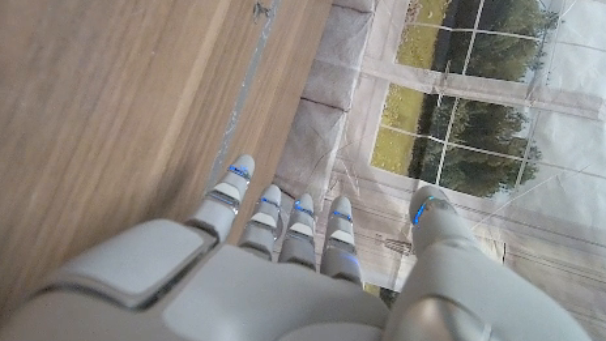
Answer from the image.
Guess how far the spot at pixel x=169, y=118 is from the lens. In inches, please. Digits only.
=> 6.7
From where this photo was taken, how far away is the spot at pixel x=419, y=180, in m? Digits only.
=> 0.518
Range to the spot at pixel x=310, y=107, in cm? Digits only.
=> 55.7
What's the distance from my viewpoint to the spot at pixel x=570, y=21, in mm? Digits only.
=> 505
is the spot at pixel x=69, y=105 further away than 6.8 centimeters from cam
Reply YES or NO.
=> YES
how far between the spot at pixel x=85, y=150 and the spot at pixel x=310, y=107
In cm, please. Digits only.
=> 45.9
